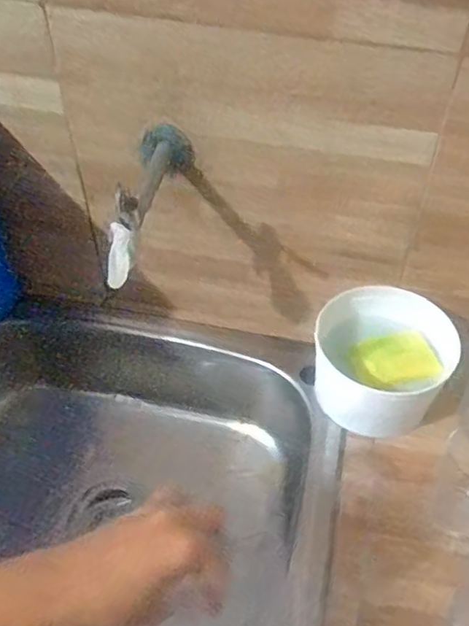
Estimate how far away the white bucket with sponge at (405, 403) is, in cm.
72.0
